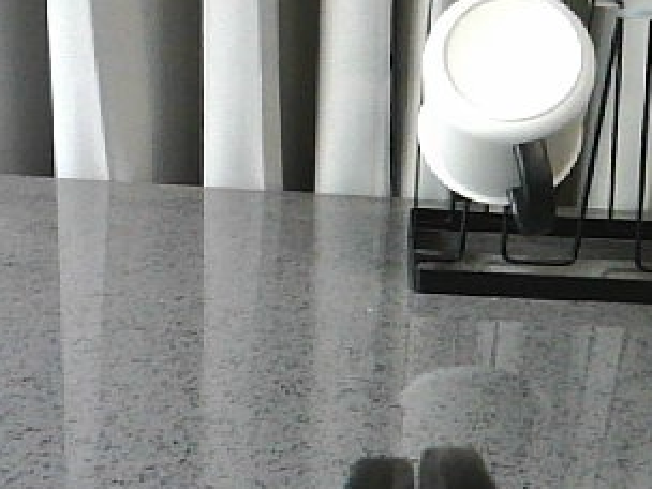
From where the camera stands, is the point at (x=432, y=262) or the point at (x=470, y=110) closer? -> the point at (x=470, y=110)
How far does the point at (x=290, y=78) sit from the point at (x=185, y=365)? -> 35.1 cm
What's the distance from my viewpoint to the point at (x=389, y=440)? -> 41.0 cm
